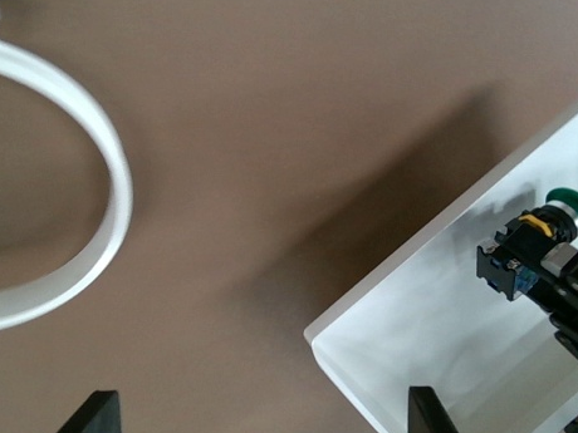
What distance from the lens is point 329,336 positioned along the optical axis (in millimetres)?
342

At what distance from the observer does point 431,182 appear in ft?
1.332

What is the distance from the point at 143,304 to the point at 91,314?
0.116 feet

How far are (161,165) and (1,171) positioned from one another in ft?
0.280

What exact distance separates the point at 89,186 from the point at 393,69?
0.695ft

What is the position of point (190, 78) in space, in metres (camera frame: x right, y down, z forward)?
(-0.057, -0.079, 0.280)

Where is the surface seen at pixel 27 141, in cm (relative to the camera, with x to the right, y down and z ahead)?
(-14.0, -4.0, 26.2)

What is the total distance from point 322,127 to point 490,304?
213 millimetres

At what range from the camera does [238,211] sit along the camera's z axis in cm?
34.2

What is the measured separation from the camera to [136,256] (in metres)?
0.327

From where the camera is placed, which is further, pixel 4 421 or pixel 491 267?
pixel 4 421

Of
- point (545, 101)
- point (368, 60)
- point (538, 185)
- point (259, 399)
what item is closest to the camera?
point (368, 60)

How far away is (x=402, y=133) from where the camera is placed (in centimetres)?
36.6

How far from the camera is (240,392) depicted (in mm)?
447

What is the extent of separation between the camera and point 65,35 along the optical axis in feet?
0.799

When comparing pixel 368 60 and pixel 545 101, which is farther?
pixel 545 101

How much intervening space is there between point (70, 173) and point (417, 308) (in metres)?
0.260

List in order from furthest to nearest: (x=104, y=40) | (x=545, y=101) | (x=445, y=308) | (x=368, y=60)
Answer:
(x=545, y=101), (x=445, y=308), (x=368, y=60), (x=104, y=40)

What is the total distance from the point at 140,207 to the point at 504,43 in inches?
11.37

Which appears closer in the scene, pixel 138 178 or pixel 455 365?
pixel 138 178

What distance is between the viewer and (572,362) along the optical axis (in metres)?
0.418

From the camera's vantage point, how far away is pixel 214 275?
363mm

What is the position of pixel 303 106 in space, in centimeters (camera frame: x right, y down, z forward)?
(1.0, -7.2, 31.9)
